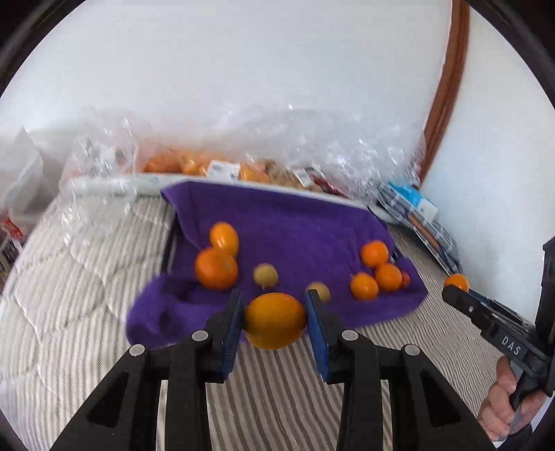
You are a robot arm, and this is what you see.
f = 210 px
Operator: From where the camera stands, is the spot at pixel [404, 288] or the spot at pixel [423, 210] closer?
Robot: the spot at pixel [404, 288]
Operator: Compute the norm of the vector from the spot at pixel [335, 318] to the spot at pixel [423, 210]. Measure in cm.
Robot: 51.1 cm
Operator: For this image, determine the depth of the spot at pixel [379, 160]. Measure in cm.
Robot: 37.2 cm
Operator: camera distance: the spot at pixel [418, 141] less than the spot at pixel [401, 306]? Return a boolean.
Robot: false
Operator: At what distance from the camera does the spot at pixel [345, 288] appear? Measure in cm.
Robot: 25.0 cm
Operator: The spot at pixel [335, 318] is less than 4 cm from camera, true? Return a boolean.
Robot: false
